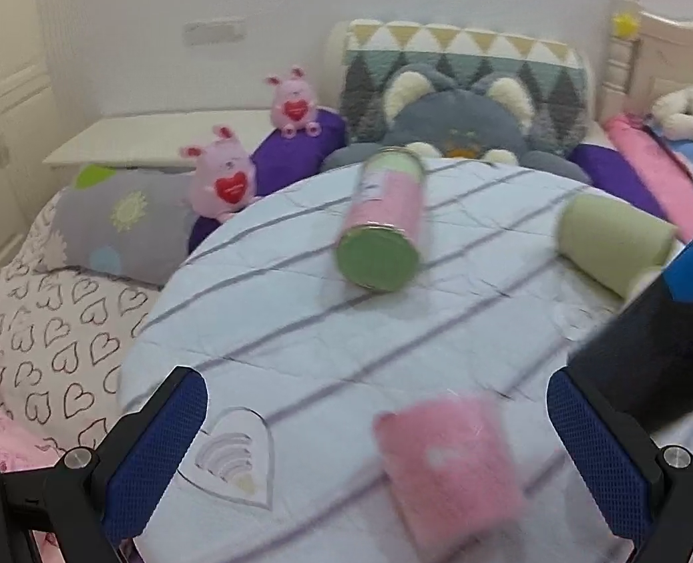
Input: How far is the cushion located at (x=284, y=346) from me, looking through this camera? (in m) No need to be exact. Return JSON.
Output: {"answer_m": 0.29}
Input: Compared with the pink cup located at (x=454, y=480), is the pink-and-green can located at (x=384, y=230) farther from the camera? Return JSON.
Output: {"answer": true}
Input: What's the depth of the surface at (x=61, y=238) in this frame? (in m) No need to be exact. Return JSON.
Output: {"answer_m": 1.00}
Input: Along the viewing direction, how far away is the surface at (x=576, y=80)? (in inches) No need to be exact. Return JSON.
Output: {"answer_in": 35}
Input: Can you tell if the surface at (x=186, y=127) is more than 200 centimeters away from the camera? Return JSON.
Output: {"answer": false}
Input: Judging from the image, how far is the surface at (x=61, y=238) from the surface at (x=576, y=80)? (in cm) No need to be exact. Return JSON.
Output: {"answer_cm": 152}
